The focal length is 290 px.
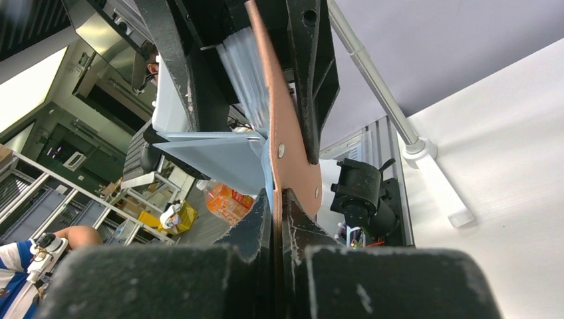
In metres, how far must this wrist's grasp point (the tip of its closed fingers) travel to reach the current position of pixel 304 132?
0.037

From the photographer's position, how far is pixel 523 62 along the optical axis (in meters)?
0.521

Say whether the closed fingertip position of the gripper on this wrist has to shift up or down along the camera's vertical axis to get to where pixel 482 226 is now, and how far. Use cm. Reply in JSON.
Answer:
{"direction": "down", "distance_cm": 7.5}

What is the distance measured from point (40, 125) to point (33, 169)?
1.744 metres

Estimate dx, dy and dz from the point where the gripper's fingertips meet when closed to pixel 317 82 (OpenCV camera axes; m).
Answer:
(0.024, -0.065, 0.028)

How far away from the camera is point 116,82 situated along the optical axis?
4.730 metres

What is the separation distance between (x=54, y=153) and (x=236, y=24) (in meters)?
5.331

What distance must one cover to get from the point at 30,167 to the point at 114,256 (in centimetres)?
391.8

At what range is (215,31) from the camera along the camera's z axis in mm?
193

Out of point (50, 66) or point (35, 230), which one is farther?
point (50, 66)

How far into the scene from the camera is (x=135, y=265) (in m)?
0.033

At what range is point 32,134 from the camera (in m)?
4.190

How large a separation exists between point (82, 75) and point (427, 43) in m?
5.327

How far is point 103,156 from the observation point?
15.301 ft

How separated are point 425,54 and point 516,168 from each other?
0.298 metres

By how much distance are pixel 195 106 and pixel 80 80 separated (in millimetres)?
5461

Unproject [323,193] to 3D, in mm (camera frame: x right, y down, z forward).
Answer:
(65, 49, 438)

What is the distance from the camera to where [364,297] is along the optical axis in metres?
0.031

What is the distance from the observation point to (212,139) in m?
0.142

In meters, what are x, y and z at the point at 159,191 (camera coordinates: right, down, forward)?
(-1.818, 0.470, 4.323)

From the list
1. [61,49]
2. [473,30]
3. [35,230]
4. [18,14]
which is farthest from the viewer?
[61,49]

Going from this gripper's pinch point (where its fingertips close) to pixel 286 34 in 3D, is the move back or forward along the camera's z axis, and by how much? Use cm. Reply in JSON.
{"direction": "forward", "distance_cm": 2.9}

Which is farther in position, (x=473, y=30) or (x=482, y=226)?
(x=473, y=30)

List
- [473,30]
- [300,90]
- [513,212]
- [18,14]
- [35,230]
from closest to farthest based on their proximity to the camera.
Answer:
1. [300,90]
2. [513,212]
3. [473,30]
4. [35,230]
5. [18,14]

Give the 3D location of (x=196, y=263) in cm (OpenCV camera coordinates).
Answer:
(-1.0, 1.2, 3.3)

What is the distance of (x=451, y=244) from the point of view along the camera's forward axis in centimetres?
41.5
